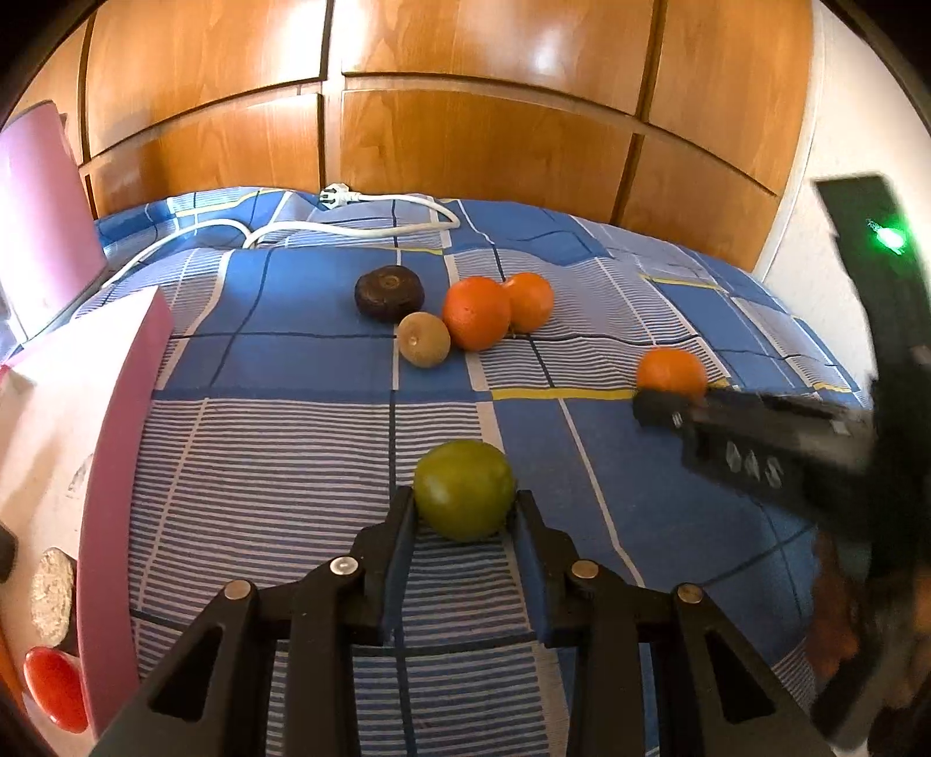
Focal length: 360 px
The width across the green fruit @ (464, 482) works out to 3.1 cm.
